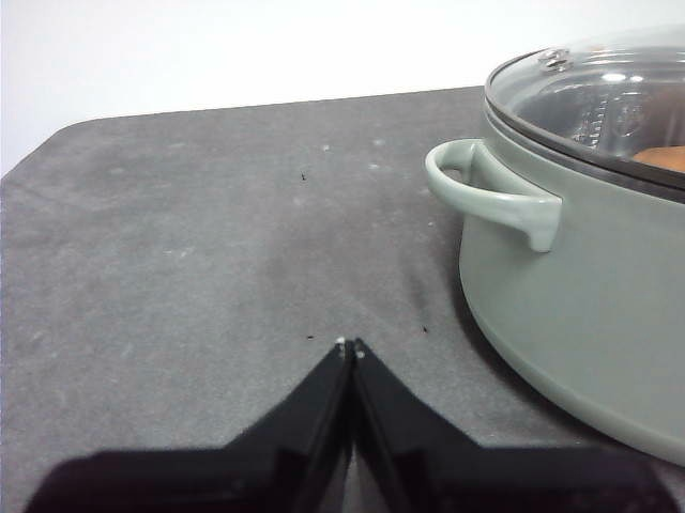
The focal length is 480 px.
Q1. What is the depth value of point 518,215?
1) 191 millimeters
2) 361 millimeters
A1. 1

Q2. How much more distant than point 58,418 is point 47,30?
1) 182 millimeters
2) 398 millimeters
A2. 2

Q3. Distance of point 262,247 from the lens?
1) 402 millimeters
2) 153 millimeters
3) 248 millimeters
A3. 1

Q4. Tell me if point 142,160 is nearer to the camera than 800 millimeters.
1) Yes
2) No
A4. 1

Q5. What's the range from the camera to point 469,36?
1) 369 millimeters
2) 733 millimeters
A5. 2

